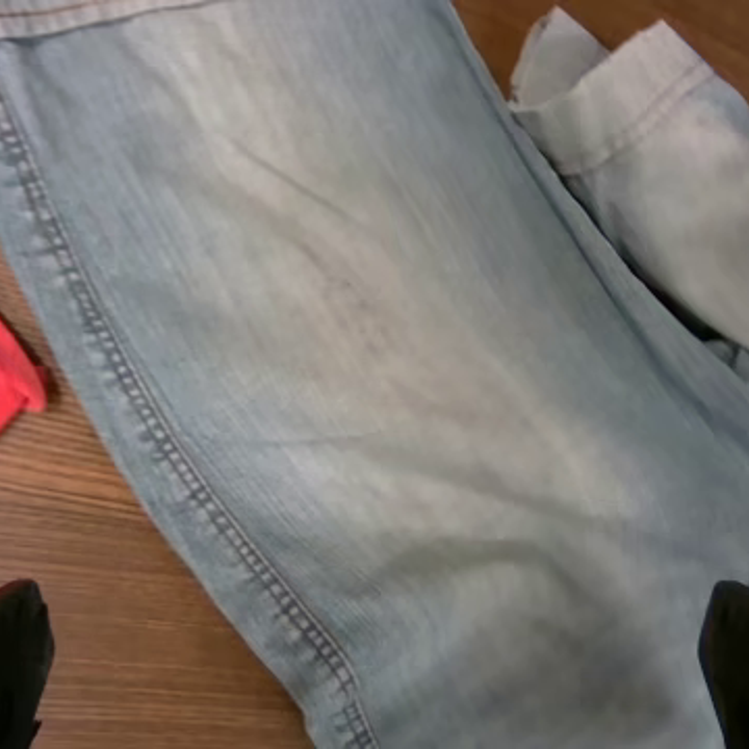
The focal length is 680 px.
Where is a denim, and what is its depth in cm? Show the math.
Pixel: (456, 467)
Edge pixels: (234, 623), (601, 234)
Apparent span = sqrt((601 - 234)^2 + (623 - 234)^2) = 535 px
True span: about 22.4 cm
Distance = focal length * true span / apparent span = 680 * 22.4 / 535 = 28.5 cm
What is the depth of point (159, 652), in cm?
24.0
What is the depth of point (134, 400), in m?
0.242
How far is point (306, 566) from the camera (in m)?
0.261
